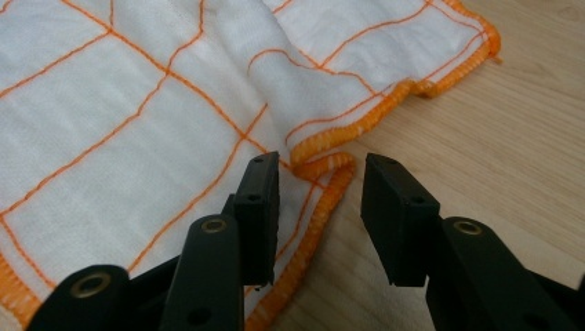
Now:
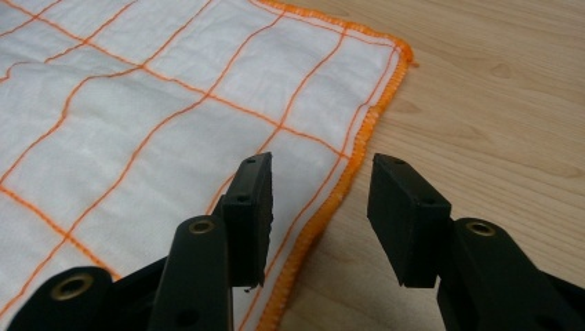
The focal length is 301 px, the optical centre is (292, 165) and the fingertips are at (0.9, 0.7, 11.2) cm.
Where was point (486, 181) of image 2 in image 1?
[550, 113]
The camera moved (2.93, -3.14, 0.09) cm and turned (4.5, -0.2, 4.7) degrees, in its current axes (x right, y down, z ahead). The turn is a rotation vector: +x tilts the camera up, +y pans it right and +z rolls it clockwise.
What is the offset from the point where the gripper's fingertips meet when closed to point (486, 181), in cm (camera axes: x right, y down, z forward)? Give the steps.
In image 1: (550, 113)
Lens distortion: small
With the camera's turn undone = (550, 113) rotated by (-4.5, 0.2, -4.7) degrees = (544, 116)
Shift in y = 116 − 181 = -65 px
Pixels from centre = 116 − 165 = -49 px
Depth = (focal length × move down − pixels from centre × move ahead) / shift = (301 × (-3.14) − (-49) × 0.09) / (-65) = (-945.14 − (-4.41)) / (-65) = -940.73 / (-65) = 14.5 cm
Right of the camera ≈ 9.5 cm
Down from the camera ≈ 0.8 cm
Offset = (right, down, depth) − fingertips = (9.5, 0.8, 14.5) − (0.9, 0.7, 11.2) = (8.6, 0.1, 3.3) cm
If I closed now, would that point be between the fingertips? no
